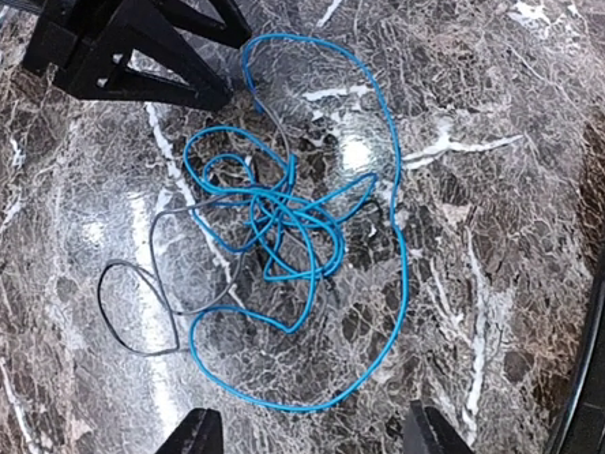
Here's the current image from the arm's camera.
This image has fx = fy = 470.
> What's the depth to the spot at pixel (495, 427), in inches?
In this image, the depth of the spot at pixel (495, 427) is roughly 8.0 inches.
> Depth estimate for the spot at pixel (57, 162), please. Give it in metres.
The estimated depth of the spot at pixel (57, 162) from the camera is 0.289 metres.
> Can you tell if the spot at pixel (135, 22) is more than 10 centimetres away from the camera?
Yes
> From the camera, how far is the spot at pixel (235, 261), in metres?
The spot at pixel (235, 261) appears at a camera distance of 0.249 metres.
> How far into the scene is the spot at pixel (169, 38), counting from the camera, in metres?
Seen from the camera, the spot at pixel (169, 38) lies at a depth of 0.194 metres.
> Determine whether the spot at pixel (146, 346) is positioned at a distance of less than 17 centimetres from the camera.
No
